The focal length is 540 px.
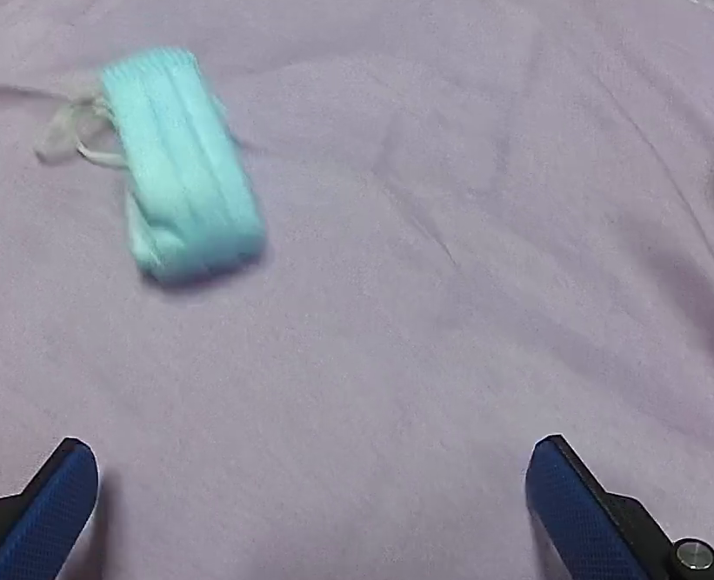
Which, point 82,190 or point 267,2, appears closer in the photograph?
point 82,190

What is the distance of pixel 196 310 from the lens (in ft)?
0.47

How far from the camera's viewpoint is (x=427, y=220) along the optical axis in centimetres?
16.0

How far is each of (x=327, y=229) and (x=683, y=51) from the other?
0.22 m

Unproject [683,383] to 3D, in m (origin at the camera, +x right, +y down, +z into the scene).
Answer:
(0.092, 0.026, 0.129)

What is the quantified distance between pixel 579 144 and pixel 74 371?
181 millimetres

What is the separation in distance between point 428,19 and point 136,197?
16.4 centimetres

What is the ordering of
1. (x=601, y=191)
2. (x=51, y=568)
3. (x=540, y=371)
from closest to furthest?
(x=51, y=568) → (x=540, y=371) → (x=601, y=191)

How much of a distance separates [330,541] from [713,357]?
0.12 m

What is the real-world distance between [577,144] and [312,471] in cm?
14.3

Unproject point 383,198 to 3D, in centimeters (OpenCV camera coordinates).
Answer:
(0.8, -2.8, 16.4)

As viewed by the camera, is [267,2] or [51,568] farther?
[267,2]

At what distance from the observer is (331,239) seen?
155 mm

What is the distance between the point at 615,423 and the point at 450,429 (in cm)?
4.4

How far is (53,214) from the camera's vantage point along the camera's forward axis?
161mm

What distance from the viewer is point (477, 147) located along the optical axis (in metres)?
0.18

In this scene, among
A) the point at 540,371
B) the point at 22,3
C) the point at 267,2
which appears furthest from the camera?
the point at 22,3

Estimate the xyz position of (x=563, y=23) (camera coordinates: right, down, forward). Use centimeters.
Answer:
(10.5, -13.1, 23.0)

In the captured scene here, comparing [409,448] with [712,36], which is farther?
[712,36]

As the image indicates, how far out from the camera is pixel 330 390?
0.13m

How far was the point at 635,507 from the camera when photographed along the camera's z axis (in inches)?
3.16

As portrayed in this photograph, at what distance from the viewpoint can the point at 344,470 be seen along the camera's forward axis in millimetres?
119

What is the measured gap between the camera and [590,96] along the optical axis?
7.63 inches
